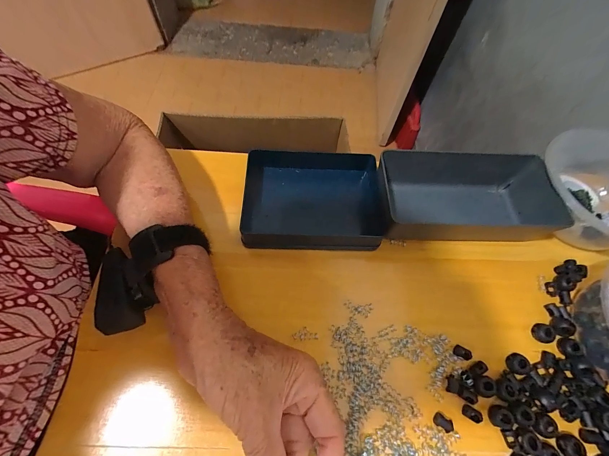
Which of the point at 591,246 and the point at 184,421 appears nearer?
the point at 184,421

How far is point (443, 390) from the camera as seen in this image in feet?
0.792

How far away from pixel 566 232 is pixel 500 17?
2.019 feet

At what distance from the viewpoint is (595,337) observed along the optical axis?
0.261 metres

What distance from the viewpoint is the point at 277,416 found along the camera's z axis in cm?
17.2

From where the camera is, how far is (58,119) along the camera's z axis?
0.661ft

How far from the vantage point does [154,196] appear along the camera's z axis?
23.1 centimetres

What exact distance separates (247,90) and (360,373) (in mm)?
1258

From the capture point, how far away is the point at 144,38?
1031 millimetres

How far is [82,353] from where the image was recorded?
0.778ft

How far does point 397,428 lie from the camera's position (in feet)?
0.746

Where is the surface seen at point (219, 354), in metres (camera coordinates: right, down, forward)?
(-0.052, 0.077, 0.168)

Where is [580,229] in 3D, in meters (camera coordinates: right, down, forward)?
(0.309, 0.002, 0.309)

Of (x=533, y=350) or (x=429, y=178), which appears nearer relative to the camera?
(x=533, y=350)

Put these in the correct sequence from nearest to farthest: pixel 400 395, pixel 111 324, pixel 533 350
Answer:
pixel 111 324
pixel 400 395
pixel 533 350

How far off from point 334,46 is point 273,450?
1.530 m

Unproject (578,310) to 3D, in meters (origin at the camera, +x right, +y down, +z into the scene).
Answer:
(0.271, 0.082, 0.273)

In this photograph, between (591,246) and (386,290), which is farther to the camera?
(591,246)

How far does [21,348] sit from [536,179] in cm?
50.2

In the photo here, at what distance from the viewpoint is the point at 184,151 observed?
0.339 metres

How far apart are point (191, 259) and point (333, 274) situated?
14.2 cm

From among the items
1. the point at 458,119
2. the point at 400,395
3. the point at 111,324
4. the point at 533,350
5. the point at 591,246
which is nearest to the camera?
the point at 111,324

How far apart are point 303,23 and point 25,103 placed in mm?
1429
